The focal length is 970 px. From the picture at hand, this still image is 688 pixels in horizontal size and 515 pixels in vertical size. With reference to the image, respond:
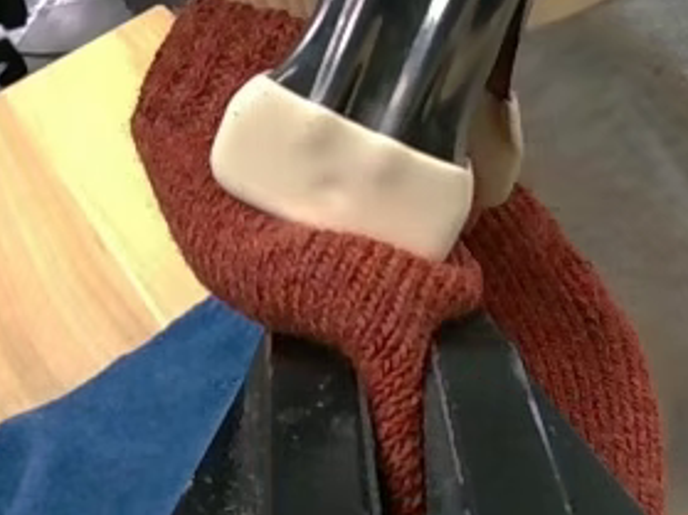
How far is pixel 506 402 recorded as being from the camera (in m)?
0.069

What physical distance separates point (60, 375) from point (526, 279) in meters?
0.298

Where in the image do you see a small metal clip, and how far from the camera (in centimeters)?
(417, 40), 7.8 centimeters

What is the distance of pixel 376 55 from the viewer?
0.078m

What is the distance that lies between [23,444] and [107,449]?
0.031m

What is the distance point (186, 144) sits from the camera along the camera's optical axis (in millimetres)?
86

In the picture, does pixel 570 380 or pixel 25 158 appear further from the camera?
pixel 25 158

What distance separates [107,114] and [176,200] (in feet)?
1.382

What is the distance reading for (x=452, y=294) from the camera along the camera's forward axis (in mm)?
76

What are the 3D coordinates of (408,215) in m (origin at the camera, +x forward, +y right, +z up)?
(0.077, 0.005, 0.003)

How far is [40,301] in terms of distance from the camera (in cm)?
39.8

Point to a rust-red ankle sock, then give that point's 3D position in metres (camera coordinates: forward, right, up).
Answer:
(417, 284), at (0.075, 0.006, -0.002)

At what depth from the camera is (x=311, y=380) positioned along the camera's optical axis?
0.071 meters

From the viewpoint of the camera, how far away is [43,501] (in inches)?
11.93

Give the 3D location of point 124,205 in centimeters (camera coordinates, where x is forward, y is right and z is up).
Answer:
(43.0, -9.9, 2.3)

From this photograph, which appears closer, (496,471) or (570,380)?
(496,471)

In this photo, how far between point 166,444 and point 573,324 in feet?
0.793

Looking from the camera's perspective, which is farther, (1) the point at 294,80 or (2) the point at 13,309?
(2) the point at 13,309

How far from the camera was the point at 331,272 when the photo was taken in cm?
7.3
